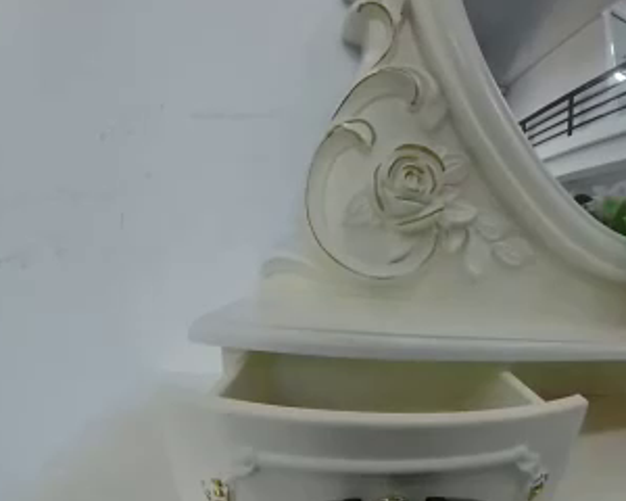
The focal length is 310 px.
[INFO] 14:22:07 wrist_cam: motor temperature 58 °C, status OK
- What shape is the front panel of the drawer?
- It is a wide panel that curves gently outward.
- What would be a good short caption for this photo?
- Ornate cream dresser with open drawer
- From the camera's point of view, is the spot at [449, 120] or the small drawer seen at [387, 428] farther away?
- Farther: the spot at [449, 120]
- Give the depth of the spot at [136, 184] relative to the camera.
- Around 31 centimetres.
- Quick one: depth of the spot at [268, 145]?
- Approximately 29 centimetres.
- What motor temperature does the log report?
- 58 °C
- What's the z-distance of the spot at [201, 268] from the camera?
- Close to 30 centimetres.
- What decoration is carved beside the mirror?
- A rose with leaves and gold-edged scrolls
